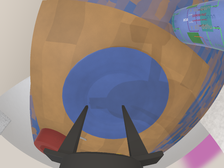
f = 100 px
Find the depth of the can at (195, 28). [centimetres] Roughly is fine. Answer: 7
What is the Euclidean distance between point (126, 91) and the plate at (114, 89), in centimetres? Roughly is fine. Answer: 2
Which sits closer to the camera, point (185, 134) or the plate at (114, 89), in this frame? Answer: plate at (114, 89)
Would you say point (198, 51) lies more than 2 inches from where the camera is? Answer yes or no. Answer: yes
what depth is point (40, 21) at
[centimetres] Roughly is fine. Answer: 11
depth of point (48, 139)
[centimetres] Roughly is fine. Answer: 18
